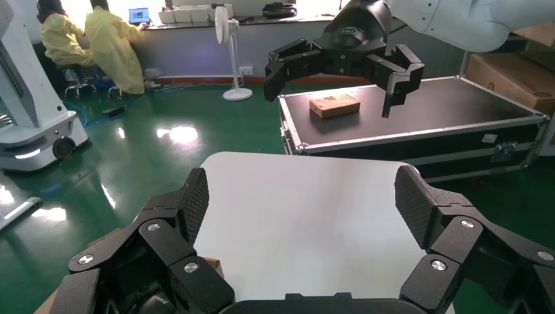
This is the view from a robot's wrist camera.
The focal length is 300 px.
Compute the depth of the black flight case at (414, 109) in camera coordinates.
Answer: 156.1 cm.
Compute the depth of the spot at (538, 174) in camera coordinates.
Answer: 184.7 cm.
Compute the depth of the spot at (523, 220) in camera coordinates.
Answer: 150.7 cm.
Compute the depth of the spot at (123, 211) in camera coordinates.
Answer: 171.0 cm.
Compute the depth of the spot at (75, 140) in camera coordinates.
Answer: 231.0 cm.
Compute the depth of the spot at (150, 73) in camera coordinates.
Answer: 357.7 cm.
